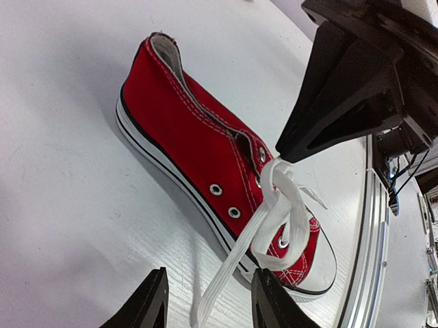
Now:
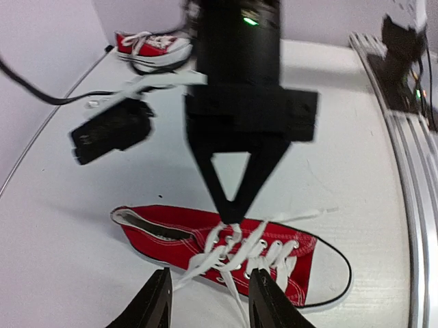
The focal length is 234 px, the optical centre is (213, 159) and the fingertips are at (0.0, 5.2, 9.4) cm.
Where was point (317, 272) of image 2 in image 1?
[318, 258]
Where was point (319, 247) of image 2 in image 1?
[321, 233]
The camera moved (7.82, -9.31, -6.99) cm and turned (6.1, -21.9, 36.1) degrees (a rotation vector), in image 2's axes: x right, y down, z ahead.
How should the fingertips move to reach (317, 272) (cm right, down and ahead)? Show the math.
Match in image 1: (318, 258)
Lens distortion: significant, but it mostly cancels in the depth
Without the rotation = (318, 258) rotated by (-6.1, 21.9, -36.1) degrees = (532, 178)
Disparity in x = 532 - 317 = 215 px
Pixels from centre = 532 - 213 = 319 px
Depth = (focal length * move right - pixels from centre * move ahead) / disparity = (234 * 7.82 - 319 * (-6.99)) / 215 = (1829.88 - (-2229.81)) / 215 = 4059.69 / 215 = 18.9 cm
Right of the camera: about 9.9 cm
Down from the camera: about 10.8 cm
Offset = (right, down, depth) - fingertips = (9.9, 10.8, 18.9) - (0.0, 5.2, 9.4) = (9.9, 5.6, 9.5) cm
If I closed now, would that point be between the fingertips? no
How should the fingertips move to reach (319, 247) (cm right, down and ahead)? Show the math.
Match in image 1: (321, 233)
Lens distortion: significant, but it mostly cancels in the depth
Without the rotation = (321, 233) rotated by (-6.1, 21.9, -36.1) degrees = (508, 147)
Disparity in x = 508 - 319 = 189 px
Pixels from centre = 508 - 213 = 295 px
Depth = (focal length * move right - pixels from centre * move ahead) / disparity = (234 * 7.82 - 295 * (-6.99)) / 189 = (1829.88 - (-2062.05)) / 189 = 3891.93 / 189 = 20.6 cm
Right of the camera: about 10.7 cm
Down from the camera: about 8.8 cm
Offset = (right, down, depth) - fingertips = (10.7, 8.8, 20.6) - (0.0, 5.2, 9.4) = (10.7, 3.6, 11.2) cm
If I closed now, would that point be between the fingertips? no
